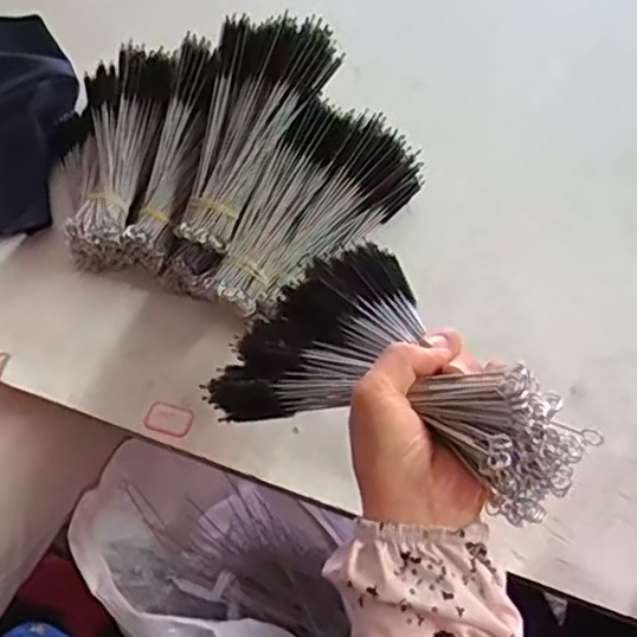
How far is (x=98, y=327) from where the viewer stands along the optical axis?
60.8 centimetres

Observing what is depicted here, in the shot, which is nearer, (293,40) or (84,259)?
(293,40)

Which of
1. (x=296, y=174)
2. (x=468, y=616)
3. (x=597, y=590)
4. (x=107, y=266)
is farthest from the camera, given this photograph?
(x=107, y=266)

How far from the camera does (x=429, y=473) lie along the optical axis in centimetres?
31.6

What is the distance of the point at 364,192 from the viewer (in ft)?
1.90

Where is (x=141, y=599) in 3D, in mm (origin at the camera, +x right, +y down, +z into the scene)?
(-182, 289, 700)

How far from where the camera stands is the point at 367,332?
0.39 meters

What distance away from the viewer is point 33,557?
64.8 cm

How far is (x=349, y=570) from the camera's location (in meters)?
0.31

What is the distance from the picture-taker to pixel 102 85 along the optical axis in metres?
0.64

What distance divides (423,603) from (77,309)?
440 millimetres

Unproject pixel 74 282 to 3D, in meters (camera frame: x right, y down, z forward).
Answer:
(-0.228, -0.034, 0.635)

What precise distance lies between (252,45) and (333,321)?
292 millimetres

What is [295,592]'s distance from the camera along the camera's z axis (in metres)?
0.76

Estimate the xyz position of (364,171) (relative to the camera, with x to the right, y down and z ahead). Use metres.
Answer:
(0.038, -0.124, 0.570)

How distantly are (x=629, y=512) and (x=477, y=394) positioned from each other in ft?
0.75

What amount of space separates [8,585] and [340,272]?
46.4 centimetres

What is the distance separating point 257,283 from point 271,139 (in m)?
0.12

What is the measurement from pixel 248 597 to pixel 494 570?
1.493 ft

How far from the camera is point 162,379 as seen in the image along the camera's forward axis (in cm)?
57.6

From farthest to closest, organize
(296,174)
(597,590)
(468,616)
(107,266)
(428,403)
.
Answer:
1. (107,266)
2. (296,174)
3. (597,590)
4. (428,403)
5. (468,616)

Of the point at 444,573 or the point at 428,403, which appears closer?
the point at 444,573

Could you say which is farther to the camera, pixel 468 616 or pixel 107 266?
pixel 107 266
